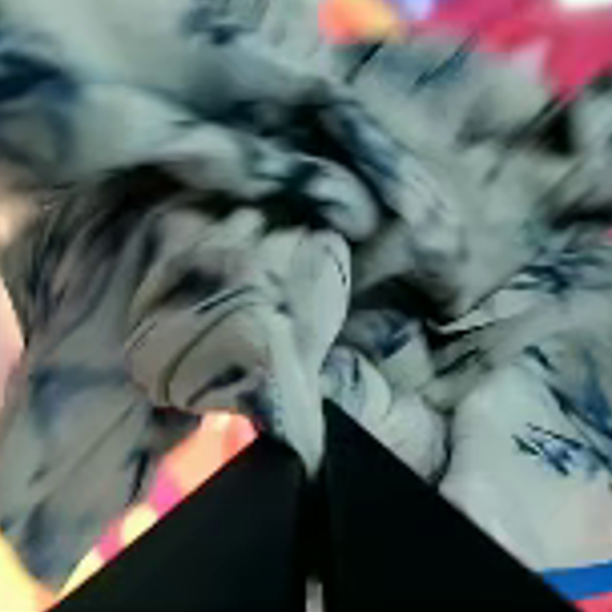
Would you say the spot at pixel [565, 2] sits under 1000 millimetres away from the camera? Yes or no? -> Yes.
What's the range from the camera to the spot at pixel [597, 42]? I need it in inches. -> 21.0 inches.
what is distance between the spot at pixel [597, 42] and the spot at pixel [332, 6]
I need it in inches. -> 6.4 inches.
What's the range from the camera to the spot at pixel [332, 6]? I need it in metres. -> 0.465 metres.
